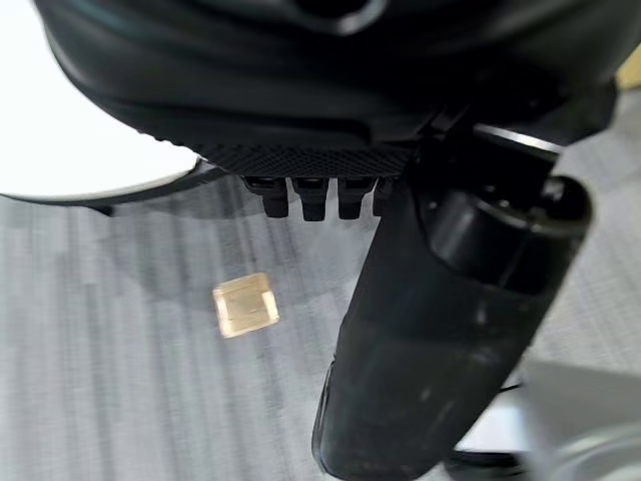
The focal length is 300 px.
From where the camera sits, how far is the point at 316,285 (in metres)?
0.672

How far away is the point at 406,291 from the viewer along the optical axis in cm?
5.4

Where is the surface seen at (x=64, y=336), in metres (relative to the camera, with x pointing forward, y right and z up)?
(0.687, -0.616, -0.189)

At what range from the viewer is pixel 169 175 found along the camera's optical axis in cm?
32.7

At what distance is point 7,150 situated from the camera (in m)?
0.358

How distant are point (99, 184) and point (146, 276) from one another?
0.442 m

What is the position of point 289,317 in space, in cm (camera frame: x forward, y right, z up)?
(65.8, -10.0, -14.0)

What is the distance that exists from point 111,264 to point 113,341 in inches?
7.18

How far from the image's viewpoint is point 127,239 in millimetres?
743

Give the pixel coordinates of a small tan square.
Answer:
[245, 303]

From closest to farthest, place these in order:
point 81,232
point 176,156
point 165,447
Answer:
1. point 176,156
2. point 165,447
3. point 81,232

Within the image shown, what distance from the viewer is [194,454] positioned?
0.601 m

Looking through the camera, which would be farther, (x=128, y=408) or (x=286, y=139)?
(x=128, y=408)

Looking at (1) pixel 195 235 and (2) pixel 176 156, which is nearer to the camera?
(2) pixel 176 156

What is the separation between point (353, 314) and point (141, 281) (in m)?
0.787

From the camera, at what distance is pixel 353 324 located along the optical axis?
6.9 cm

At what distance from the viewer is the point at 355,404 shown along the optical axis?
0.073 m

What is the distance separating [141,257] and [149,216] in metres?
0.103
